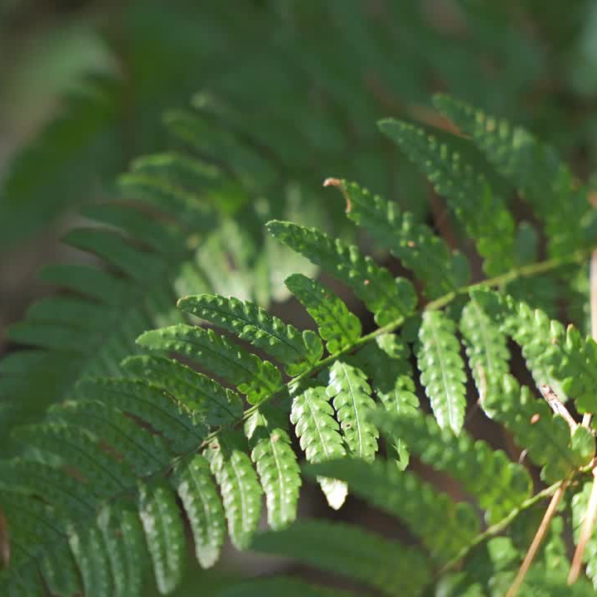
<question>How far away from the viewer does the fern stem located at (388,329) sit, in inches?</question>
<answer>About 14.8 in.</answer>
